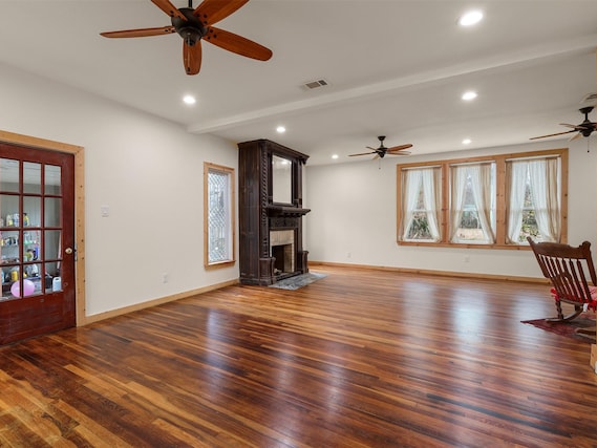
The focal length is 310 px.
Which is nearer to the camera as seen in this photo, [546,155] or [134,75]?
[134,75]

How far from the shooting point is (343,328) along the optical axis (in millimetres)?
3454

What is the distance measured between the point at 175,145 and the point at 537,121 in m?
5.53

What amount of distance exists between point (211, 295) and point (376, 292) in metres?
2.73

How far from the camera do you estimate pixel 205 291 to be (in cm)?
521

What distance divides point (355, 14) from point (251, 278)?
454 cm

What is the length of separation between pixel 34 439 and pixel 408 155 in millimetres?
7423

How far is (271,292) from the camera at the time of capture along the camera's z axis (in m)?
5.26

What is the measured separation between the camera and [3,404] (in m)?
1.94

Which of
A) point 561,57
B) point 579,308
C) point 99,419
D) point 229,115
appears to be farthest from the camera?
point 229,115

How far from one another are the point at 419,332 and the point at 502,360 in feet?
2.64

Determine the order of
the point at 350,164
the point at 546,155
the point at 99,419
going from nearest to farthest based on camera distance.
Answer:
the point at 99,419 < the point at 546,155 < the point at 350,164

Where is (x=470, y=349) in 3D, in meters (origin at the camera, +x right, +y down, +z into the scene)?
(1.58, 1.16, 2.93)

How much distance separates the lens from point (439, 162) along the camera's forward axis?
6965mm

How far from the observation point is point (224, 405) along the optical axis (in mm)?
1978

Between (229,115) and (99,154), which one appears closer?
(99,154)

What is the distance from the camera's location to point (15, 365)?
8.17 ft

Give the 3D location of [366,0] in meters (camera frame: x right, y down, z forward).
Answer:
(0.47, -1.56, 2.19)

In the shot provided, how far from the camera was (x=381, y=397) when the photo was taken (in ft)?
6.90

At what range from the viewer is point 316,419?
1.86 metres

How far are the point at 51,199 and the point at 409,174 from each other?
21.9 feet

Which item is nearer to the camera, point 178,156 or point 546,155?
point 178,156

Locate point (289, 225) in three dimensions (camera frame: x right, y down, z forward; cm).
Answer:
(-21, 2, 665)
